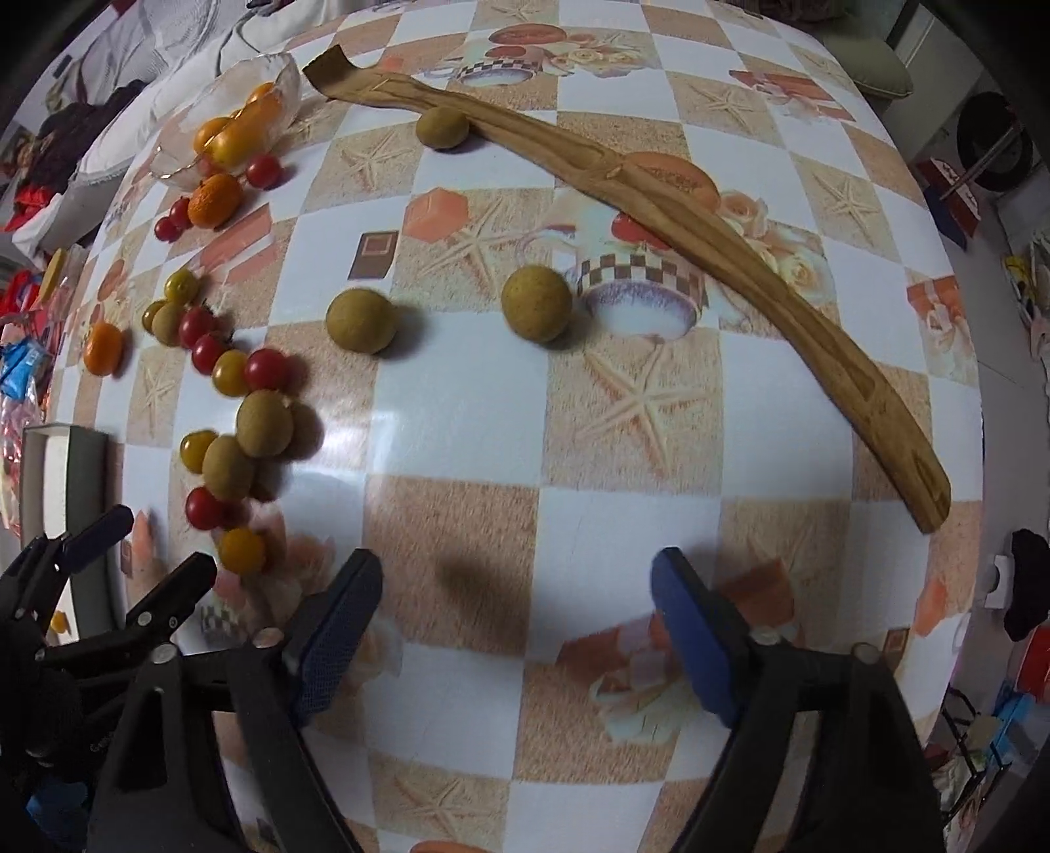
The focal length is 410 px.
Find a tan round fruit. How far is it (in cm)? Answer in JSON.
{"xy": [533, 300], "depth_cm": 12.5}
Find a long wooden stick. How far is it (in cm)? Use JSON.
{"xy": [585, 164], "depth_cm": 14.1}
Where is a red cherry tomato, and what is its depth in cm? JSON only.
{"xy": [268, 365], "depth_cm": 14.1}
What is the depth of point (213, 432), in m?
0.15
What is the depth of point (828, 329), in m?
0.12
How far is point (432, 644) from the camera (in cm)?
13.9
